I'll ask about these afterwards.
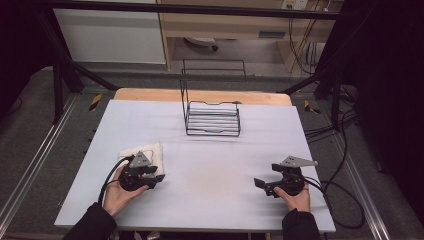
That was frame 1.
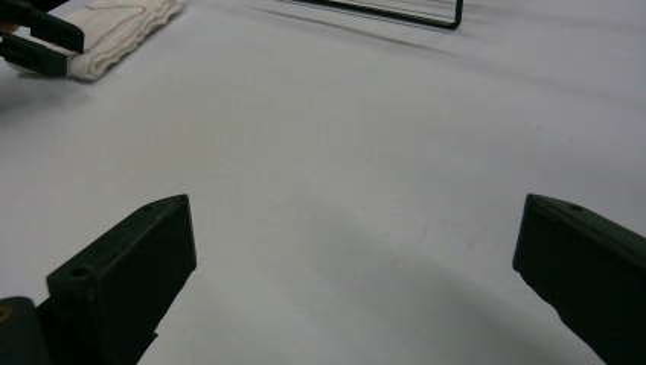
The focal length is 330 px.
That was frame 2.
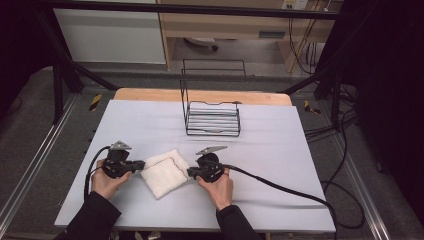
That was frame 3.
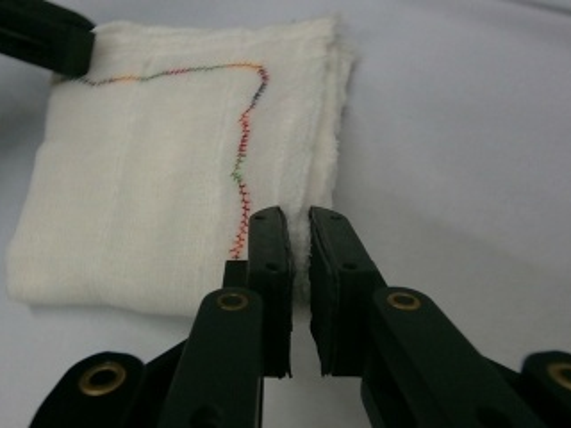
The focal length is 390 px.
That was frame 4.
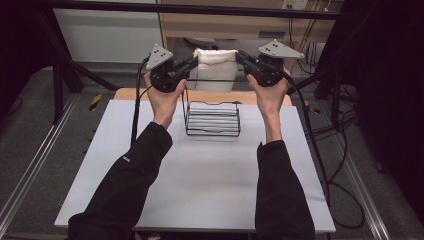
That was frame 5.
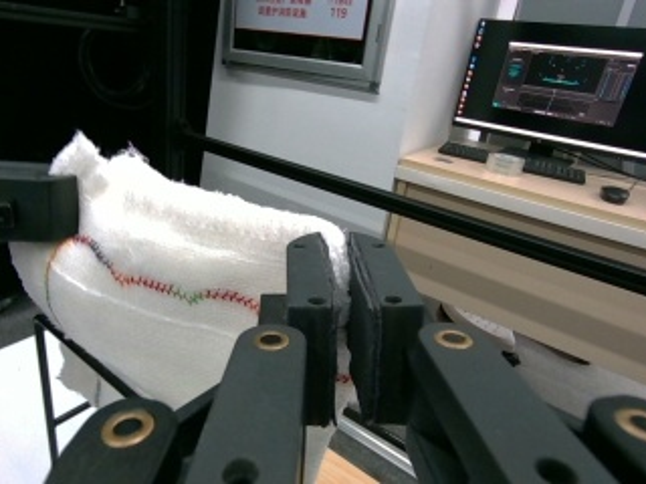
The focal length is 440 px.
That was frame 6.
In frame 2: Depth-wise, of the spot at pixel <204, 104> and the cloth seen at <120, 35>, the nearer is the spot at pixel <204, 104>.
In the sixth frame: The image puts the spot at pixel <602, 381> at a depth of 1.691 m.
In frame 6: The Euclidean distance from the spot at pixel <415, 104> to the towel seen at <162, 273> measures 1.275 m.
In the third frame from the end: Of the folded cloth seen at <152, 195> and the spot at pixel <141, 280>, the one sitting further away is the folded cloth seen at <152, 195>.
